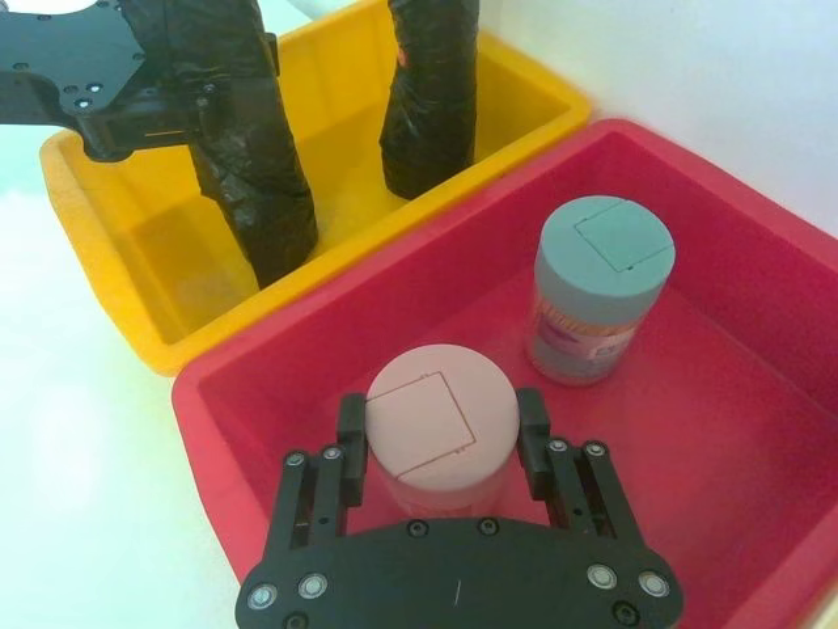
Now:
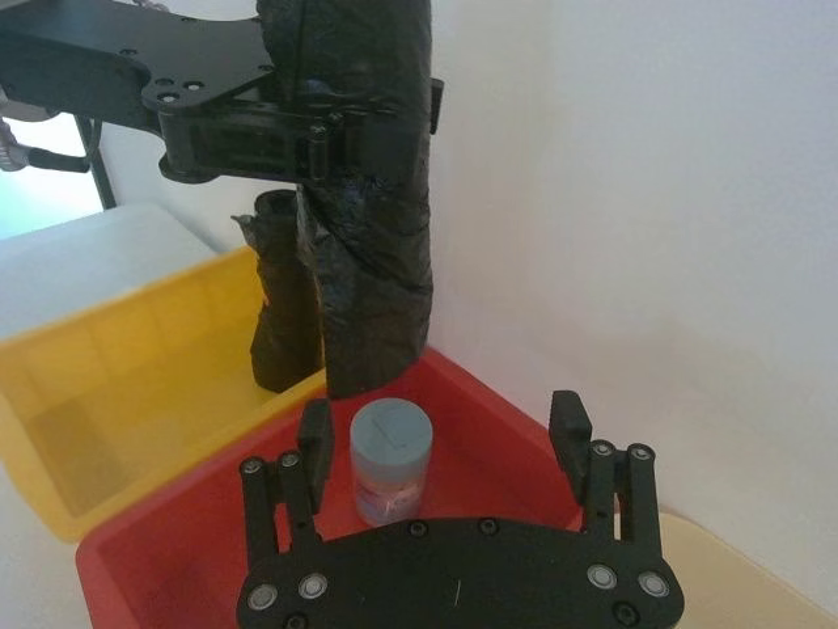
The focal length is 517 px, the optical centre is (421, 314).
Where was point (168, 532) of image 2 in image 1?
[286, 370]
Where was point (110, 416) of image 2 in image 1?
[216, 226]
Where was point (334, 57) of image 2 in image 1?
moved
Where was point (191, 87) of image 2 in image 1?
moved
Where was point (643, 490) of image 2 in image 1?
on the gripper
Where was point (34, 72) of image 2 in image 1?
out of view
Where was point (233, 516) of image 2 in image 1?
[367, 354]
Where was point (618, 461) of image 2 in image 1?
on the gripper
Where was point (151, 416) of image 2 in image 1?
hidden
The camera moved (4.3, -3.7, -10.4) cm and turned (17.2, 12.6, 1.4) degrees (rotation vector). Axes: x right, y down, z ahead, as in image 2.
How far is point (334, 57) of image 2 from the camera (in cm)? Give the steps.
Same point in image 1: it moved, so can't triangulate
Estimated depth: about 14.7 cm
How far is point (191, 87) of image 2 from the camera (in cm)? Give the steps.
Same point in image 1: it moved, so can't triangulate
Estimated depth: about 15.3 cm
